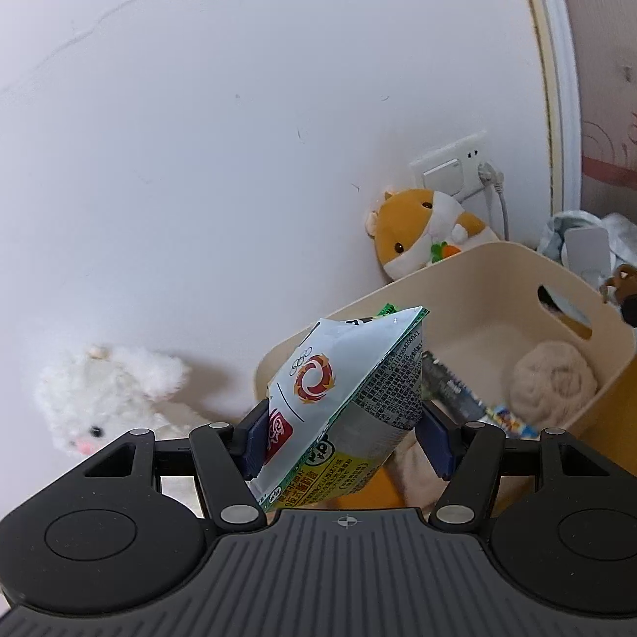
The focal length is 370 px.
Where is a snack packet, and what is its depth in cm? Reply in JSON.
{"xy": [344, 407], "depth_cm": 11.1}
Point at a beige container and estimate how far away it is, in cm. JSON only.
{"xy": [608, 347], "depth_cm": 26.3}
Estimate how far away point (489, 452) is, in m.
0.09
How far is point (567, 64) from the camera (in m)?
0.46
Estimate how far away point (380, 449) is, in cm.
12.4
